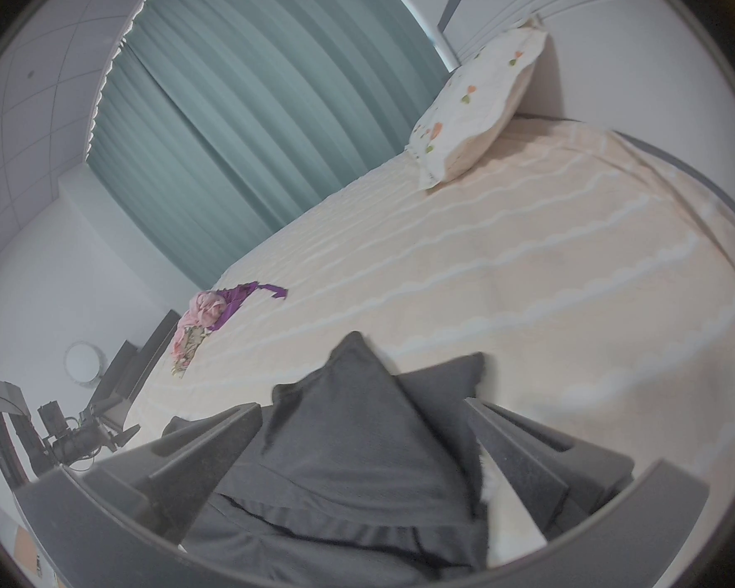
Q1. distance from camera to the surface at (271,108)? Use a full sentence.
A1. In this image, the depth of the surface at (271,108) is roughly 104.2 cm.

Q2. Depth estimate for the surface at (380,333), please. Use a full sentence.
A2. The distance between the camera and the surface at (380,333) comes out to 22.9 cm.

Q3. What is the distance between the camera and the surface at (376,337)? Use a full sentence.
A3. Relative to the camera, the surface at (376,337) sits at a depth of 23.0 cm.

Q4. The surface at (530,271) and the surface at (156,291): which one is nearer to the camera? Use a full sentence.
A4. Of the surface at (156,291) and the surface at (530,271), the one nearer the lens is the surface at (530,271).

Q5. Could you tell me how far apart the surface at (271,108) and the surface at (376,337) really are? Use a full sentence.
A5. The surface at (376,337) lies at a distance from the surface at (271,108) of about 160.6 cm.

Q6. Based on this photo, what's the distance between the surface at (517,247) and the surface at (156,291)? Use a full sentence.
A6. distance from the surface at (517,247) to the surface at (156,291) is roughly 325.0 cm

